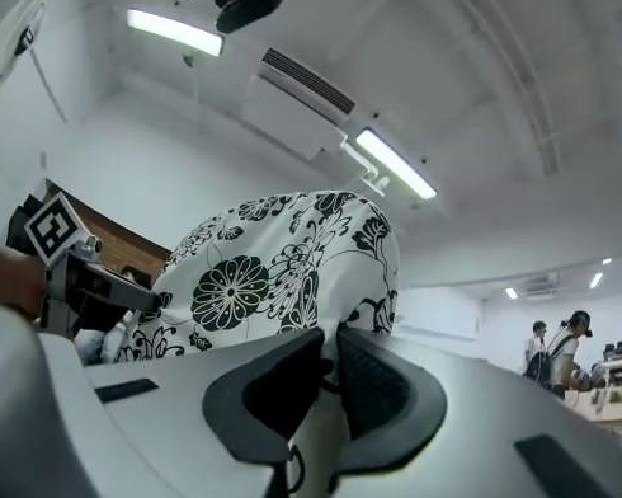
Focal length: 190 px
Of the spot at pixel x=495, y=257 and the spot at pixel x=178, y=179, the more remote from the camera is the spot at pixel x=178, y=179.
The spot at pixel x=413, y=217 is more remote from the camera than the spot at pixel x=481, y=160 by 3.9 feet.
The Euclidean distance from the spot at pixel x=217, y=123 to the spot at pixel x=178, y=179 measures 2.7 feet.
